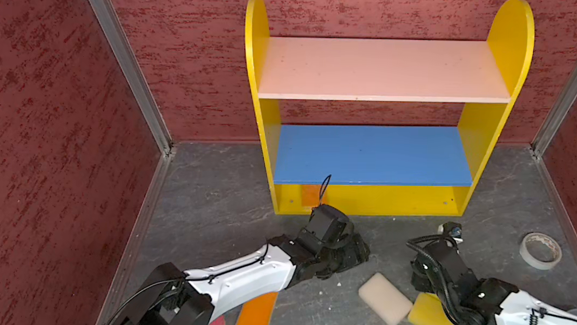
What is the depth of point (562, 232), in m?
1.05
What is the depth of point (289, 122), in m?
1.20
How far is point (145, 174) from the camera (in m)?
1.16
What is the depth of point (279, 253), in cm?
62.5
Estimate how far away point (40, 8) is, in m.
0.75
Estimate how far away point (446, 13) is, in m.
0.94
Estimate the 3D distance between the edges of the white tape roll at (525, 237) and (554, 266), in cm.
9.4
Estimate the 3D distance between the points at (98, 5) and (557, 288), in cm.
127.4
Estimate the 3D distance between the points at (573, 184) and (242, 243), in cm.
93.5
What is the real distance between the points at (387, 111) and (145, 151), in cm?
73.2
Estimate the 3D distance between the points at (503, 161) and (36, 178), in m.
1.18
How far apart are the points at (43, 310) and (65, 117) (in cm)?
38.3
